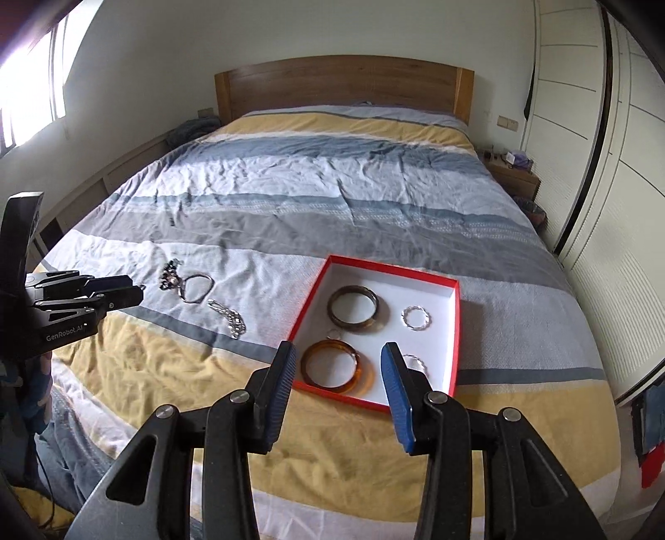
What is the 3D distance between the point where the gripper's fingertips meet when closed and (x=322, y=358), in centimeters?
20.2

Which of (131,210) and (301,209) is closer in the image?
(301,209)

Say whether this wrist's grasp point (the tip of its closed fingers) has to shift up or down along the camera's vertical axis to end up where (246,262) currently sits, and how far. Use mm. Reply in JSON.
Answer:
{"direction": "up", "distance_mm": 75}

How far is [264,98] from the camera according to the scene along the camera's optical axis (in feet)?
4.76

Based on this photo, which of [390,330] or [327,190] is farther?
[327,190]

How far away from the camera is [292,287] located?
0.40 m

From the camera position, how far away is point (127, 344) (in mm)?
312

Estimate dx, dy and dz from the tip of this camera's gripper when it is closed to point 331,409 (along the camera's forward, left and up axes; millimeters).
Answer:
(138, 10, -107)

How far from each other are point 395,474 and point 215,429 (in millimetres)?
240

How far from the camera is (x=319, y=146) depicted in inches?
38.66

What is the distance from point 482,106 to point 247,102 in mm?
1707

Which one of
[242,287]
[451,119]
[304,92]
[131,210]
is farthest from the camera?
[304,92]

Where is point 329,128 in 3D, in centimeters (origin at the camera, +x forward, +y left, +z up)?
(117.3, 4.9, 81.4)

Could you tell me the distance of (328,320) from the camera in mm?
359

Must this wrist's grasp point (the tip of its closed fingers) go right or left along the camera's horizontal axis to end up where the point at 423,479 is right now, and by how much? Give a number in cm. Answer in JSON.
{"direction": "right", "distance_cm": 8.9}

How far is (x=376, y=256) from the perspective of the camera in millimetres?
452

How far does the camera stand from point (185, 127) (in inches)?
59.19

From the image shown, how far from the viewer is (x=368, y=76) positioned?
126.3cm

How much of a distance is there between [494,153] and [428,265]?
5.343 ft

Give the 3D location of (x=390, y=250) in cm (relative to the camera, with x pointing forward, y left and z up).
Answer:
(46.4, -9.5, 6.1)

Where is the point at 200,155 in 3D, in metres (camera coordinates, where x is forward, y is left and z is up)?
(1.058, 0.712, 0.659)

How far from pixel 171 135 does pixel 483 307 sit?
2.31 meters

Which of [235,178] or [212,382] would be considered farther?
[235,178]

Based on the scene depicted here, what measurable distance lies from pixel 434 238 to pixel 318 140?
834mm

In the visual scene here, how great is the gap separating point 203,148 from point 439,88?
4.948ft

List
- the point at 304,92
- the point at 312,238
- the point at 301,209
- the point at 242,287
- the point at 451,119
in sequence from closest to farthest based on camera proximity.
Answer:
the point at 242,287 → the point at 312,238 → the point at 301,209 → the point at 451,119 → the point at 304,92

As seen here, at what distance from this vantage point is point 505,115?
4.096 feet
